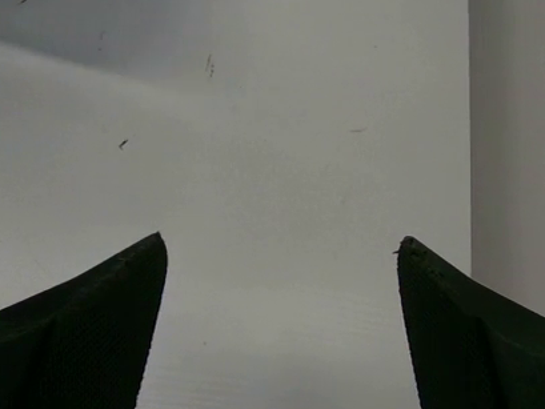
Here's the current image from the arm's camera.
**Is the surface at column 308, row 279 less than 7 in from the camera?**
no

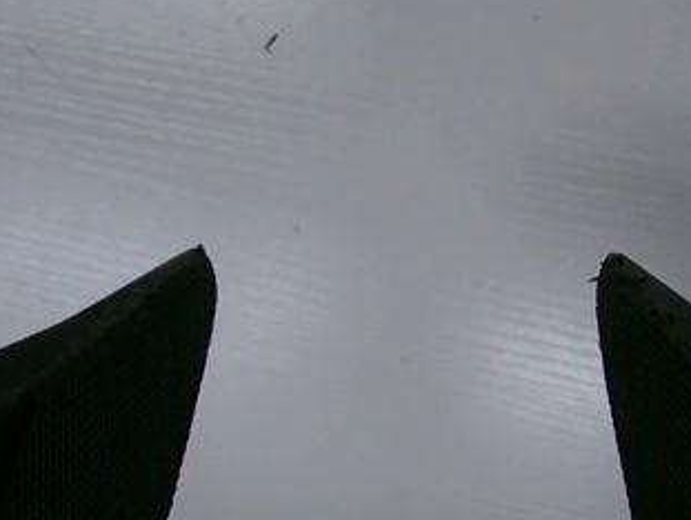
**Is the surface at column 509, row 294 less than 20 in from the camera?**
yes

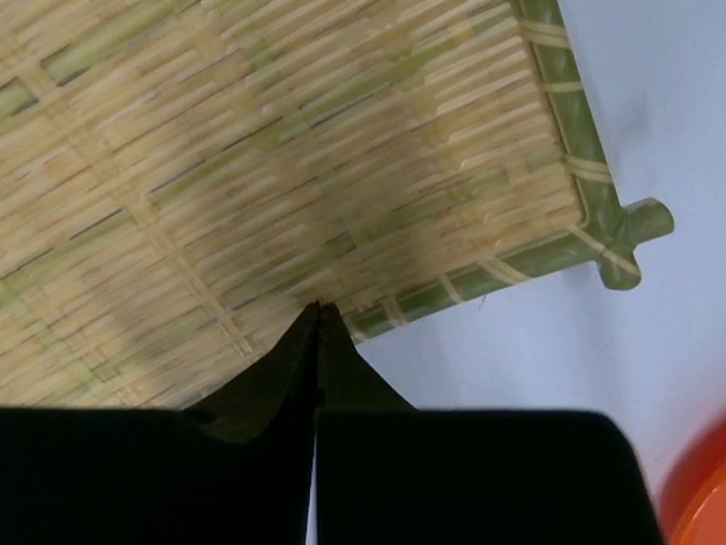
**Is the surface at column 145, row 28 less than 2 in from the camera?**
no

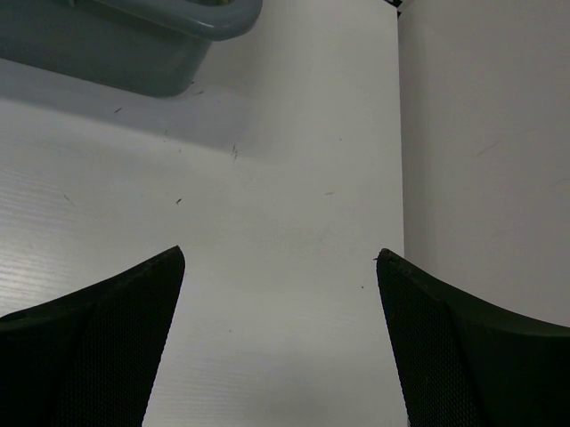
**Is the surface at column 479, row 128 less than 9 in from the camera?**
no

